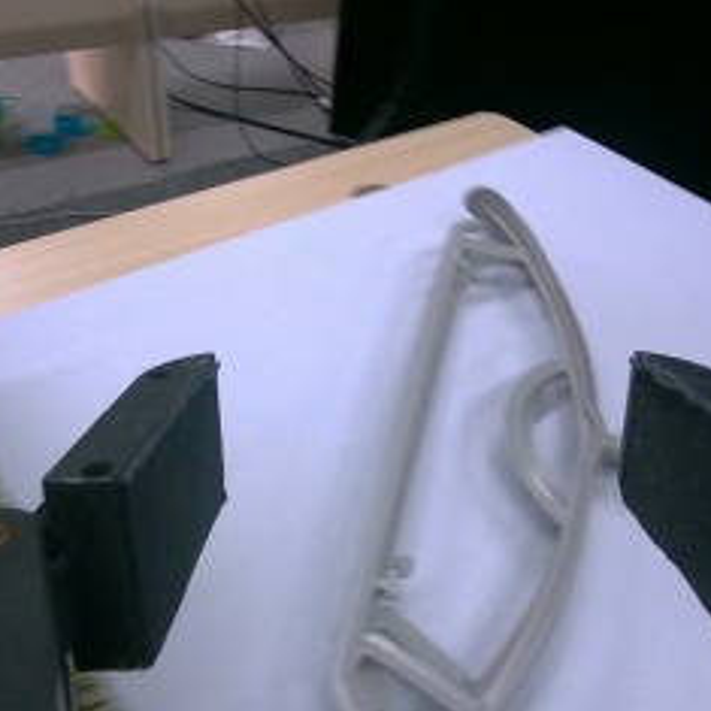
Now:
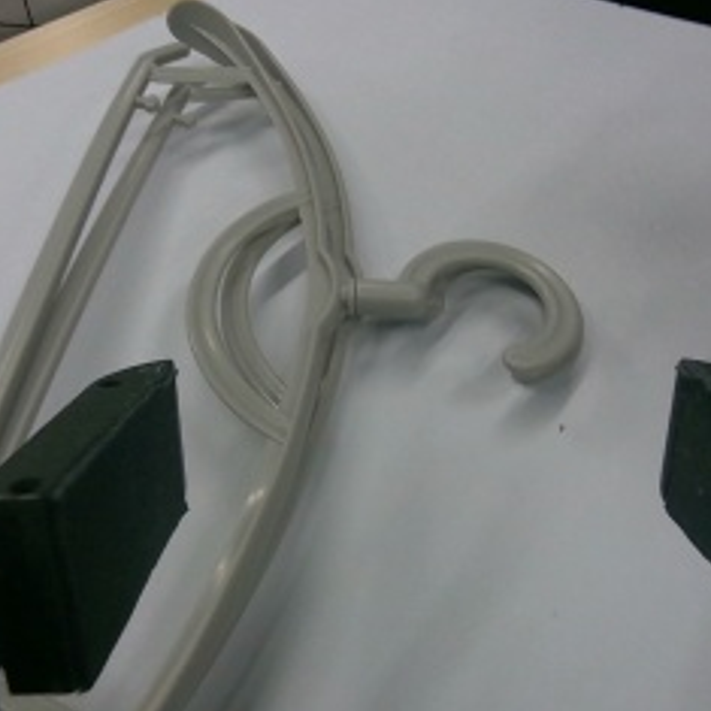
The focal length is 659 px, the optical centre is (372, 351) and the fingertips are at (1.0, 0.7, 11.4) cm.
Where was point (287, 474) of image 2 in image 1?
[571, 549]
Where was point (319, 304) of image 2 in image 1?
[587, 446]
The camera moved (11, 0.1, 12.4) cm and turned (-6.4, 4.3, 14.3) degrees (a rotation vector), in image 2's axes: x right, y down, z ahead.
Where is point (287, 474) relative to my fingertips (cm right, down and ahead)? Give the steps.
Match in image 1: (571, 549)
Lens distortion: small
Corrected for the turn = (571, 549) rotated by (6.4, -4.3, -14.3) degrees = (546, 422)
Shift in x = 546 - 287 = 259 px
Pixels from centre = 546 - 372 = 174 px
Depth = (focal length · move right - pixels from centre · move ahead) / shift = (659 · 11 - 174 · 12.4) / 259 = (7249 - 2157.6) / 259 = 5091.4 / 259 = 19.7 cm
Right of the camera = (x - centre x) · depth / focal length = (287 - 372) · 19.7 / 659 = -2.5 cm
Down from the camera = (y - centre y) · depth / focal length = (474 - 351) · 19.7 / 659 = 3.7 cm
From the fingertips = (right, down, depth) - fingertips = (-2.5, 3.7, 19.7) - (1.0, 0.7, 11.4) = (-3.5, 3.0, 8.3) cm
Between the fingers? no
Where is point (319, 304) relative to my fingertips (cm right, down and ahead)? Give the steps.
Match in image 1: (587, 446)
Lens distortion: small
Corrected for the turn = (587, 446) rotated by (6.4, -4.3, -14.3) degrees = (540, 323)
Shift in x = 540 - 319 = 221 px
Pixels from centre = 540 - 372 = 168 px
Depth = (focal length · move right - pixels from centre · move ahead) / shift = (659 · 11 - 168 · 12.4) / 221 = (7249 - 2083.2) / 221 = 5165.8 / 221 = 23.4 cm
Right of the camera = (x - centre x) · depth / focal length = (319 - 372) · 23.4 / 659 = -1.9 cm
Down from the camera = (y - centre y) · depth / focal length = (304 - 351) · 23.4 / 659 = -1.7 cm
From the fingertips = (right, down, depth) - fingertips = (-1.9, -1.7, 23.4) - (1.0, 0.7, 11.4) = (-2.9, -2.4, 12.0) cm
Between the fingers? no
